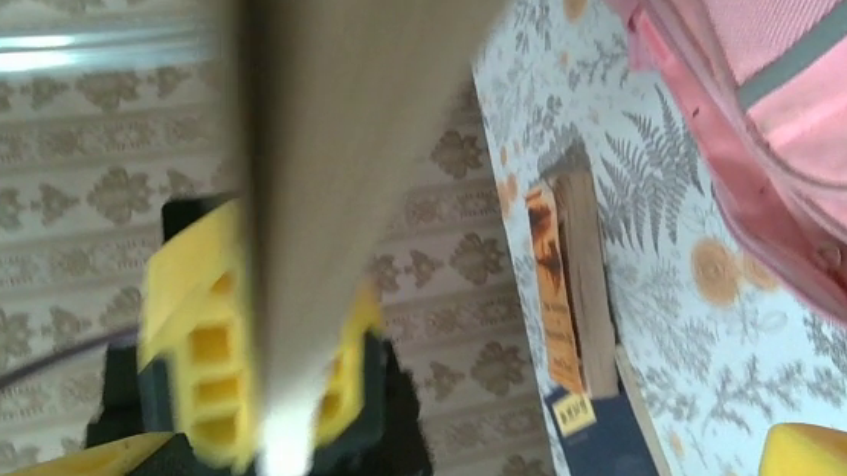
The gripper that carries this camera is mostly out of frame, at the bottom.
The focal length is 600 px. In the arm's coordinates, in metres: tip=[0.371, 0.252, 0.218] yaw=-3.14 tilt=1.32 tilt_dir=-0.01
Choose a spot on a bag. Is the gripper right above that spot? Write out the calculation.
Bag: pixel (809, 61)
Spot straight below the gripper: right of the image
Error right in the image ~ -0.093 m
Error up in the image ~ 0.039 m
Image right, in the arm's axes = (cos(yaw), sin(yaw)) = (cos(-3.14), sin(-3.14)) = (-1.000, -0.002)
Image up, in the arm's axes = (-sin(yaw), cos(yaw)) = (0.002, -1.000)
Move = error right * image right + error up * image up = -0.093 * (-1.000, -0.002) + 0.039 * (0.002, -1.000) = (0.093, -0.039) m
New position = tip + move = (0.371, 0.252) + (0.093, -0.039) = (0.464, 0.213) m
Distance to move = sqrt(0.093**2 + (-0.039)**2) = 0.101 m
Lined up (within 0.02 m)? 0.101 >= 0.02, so no
